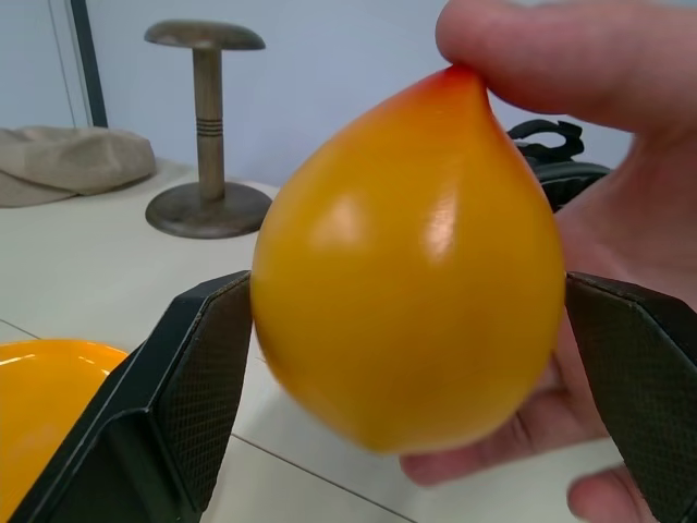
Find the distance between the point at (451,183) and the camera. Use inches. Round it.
3 inches
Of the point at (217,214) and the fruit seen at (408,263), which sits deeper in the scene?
The point at (217,214)
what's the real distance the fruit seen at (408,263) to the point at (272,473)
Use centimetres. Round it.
22 centimetres
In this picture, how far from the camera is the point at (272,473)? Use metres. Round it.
0.25 metres
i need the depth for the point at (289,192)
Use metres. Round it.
0.09 metres
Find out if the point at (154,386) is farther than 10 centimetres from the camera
Nope
